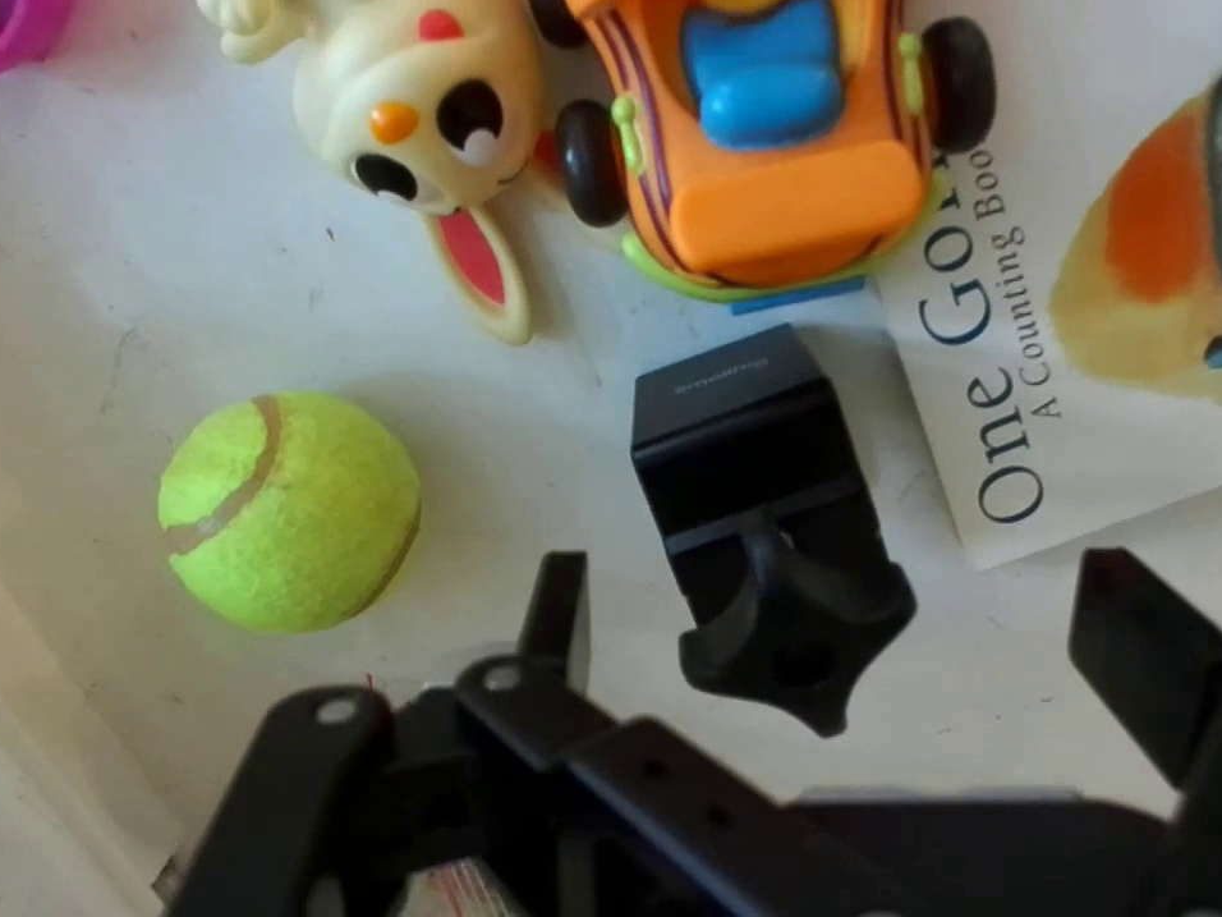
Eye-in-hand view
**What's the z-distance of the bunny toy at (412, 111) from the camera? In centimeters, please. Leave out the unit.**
19.2

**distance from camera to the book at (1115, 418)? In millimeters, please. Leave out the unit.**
255

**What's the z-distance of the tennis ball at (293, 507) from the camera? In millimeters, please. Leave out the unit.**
214

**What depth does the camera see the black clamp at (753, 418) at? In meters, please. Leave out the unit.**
0.198

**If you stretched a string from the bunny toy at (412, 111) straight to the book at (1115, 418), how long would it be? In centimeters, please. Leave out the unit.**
19.5

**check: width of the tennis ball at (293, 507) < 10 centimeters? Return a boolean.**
True

